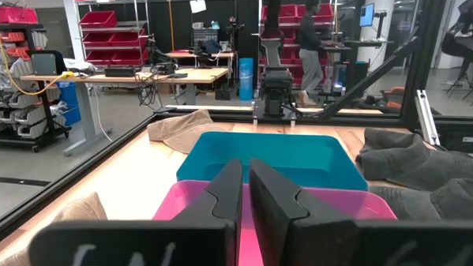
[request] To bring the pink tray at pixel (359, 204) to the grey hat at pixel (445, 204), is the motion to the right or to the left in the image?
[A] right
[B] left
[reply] [A]
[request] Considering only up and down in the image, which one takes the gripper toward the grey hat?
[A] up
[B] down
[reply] [B]
